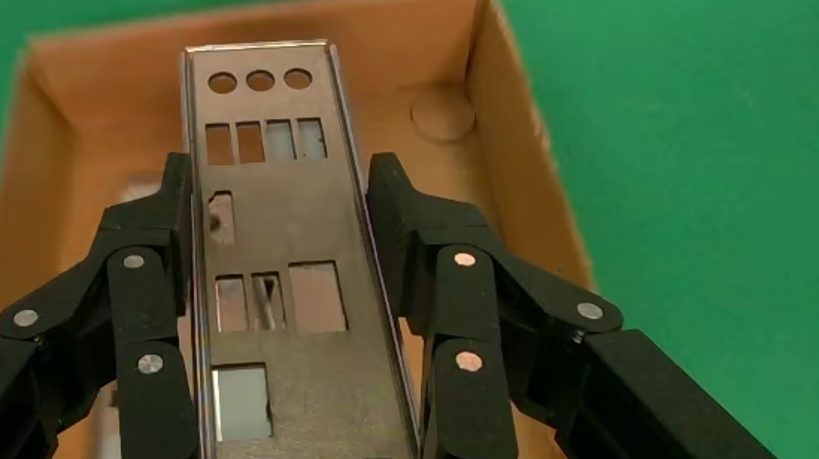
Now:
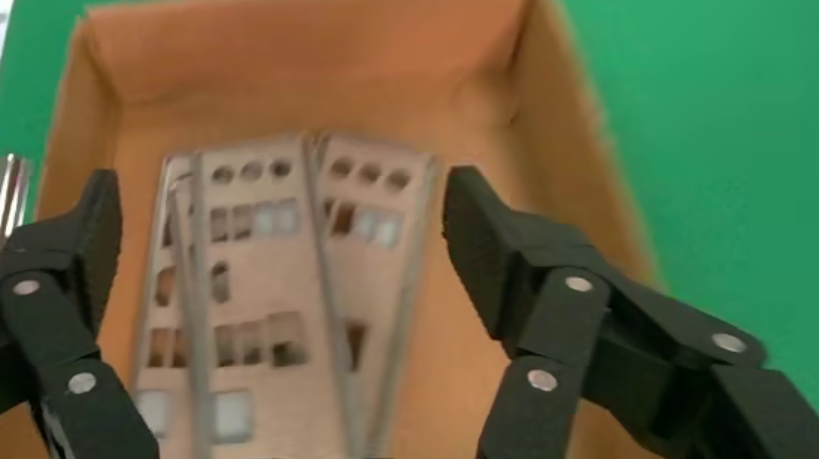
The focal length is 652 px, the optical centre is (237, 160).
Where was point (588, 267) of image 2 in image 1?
on the gripper
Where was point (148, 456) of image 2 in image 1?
on the gripper
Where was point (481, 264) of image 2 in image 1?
on the gripper
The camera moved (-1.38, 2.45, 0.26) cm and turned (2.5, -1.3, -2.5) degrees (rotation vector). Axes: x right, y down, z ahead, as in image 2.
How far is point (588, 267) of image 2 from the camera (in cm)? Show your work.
In image 1: it moves with the camera, so can't triangulate
Estimated depth: about 11.4 cm
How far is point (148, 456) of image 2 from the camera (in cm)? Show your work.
In image 1: it moves with the camera, so can't triangulate
Estimated depth: about 7.8 cm
